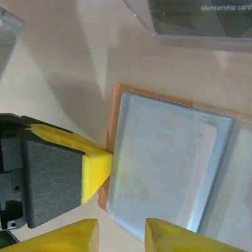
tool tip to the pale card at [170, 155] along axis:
0.056 meters.
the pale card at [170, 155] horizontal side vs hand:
Right.
